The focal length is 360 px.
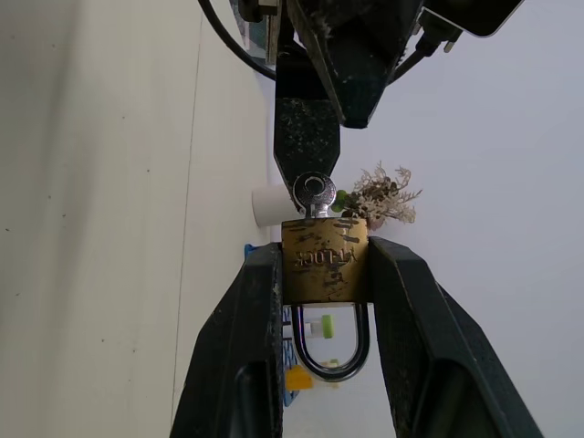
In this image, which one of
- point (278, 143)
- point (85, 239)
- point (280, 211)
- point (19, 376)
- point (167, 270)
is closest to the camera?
point (278, 143)

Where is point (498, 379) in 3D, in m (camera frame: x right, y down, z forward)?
(0.035, 0.027, 0.059)

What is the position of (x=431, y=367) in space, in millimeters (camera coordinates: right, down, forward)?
(24, 25, 61)

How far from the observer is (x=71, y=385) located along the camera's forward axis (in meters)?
0.19

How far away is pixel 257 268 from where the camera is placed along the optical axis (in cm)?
8.3

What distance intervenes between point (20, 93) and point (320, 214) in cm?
17.6

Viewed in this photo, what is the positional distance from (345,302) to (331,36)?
0.06 meters

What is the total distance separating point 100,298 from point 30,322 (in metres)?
0.05

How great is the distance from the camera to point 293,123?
0.406 ft

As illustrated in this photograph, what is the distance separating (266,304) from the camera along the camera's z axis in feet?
0.23

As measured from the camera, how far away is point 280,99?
5.15 inches

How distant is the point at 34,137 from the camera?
7.36 inches

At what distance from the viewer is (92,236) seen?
220mm

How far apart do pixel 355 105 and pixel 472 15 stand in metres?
0.08

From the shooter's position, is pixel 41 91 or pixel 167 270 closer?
pixel 41 91

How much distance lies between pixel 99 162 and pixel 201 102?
0.22 meters

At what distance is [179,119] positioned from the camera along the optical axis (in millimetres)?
362

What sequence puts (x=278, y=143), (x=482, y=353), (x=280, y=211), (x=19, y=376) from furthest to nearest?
(x=280, y=211)
(x=19, y=376)
(x=278, y=143)
(x=482, y=353)

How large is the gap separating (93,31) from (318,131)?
0.693 ft

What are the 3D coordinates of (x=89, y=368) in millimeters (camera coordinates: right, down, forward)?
(-114, 86, 205)

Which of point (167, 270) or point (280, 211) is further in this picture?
point (280, 211)

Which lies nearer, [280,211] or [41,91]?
[41,91]

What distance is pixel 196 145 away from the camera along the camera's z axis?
40.1cm
